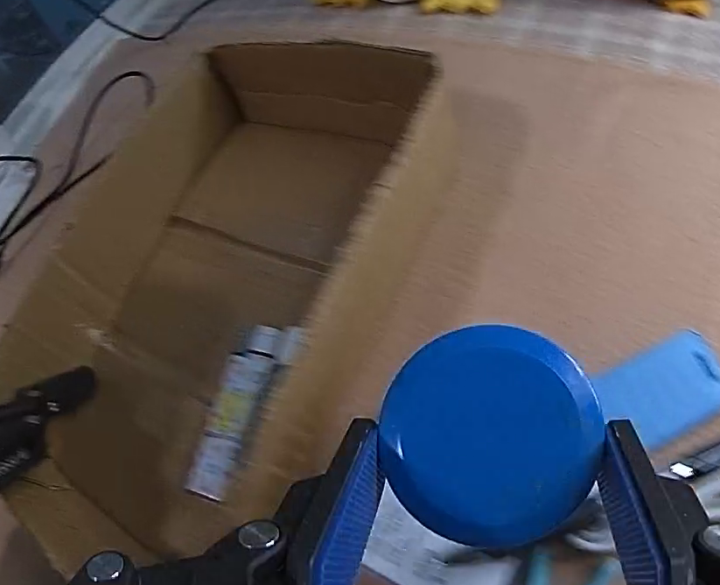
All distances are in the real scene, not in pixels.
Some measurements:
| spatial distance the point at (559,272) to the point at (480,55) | 16.8 cm. |
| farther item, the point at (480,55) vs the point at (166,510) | The point at (480,55). |
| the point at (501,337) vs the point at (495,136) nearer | The point at (501,337). |
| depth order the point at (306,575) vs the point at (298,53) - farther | The point at (298,53). |
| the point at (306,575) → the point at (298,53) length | 26.3 cm. |
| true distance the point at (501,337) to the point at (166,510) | 19.6 cm. |
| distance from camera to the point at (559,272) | 22.8 cm. |
